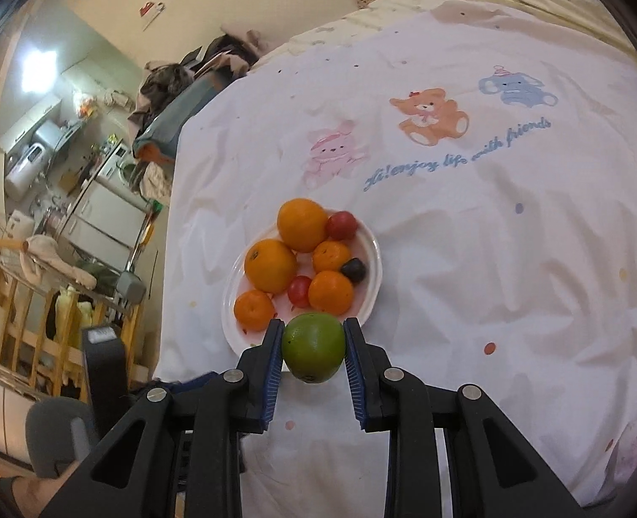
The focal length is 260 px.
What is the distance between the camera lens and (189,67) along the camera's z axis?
889 millimetres

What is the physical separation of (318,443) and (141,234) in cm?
268.6

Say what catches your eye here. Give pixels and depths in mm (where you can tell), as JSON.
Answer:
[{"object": "white cloth", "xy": [492, 254], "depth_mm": 192}, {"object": "wooden rail", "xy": [39, 337]}, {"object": "dark grape", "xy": [352, 270], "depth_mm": 247}, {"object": "green fruit", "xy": [313, 346], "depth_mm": 101}]

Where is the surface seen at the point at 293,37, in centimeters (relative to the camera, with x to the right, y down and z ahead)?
(-9.2, -85.4, 72.7)

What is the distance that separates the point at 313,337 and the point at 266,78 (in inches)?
31.44

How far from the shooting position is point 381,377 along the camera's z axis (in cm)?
7.7

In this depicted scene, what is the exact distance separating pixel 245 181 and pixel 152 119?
61.2 centimetres

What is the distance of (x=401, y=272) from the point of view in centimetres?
23.1

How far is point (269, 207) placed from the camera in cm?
37.5

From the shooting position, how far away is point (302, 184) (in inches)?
14.56

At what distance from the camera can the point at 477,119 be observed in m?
0.256

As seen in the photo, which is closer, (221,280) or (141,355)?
(221,280)

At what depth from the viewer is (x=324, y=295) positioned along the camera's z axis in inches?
9.27

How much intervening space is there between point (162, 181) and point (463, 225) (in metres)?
0.902

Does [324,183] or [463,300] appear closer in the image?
[463,300]

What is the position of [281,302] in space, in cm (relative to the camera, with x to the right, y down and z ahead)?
(-4.3, 5.1, 29.8)

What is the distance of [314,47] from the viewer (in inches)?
25.13
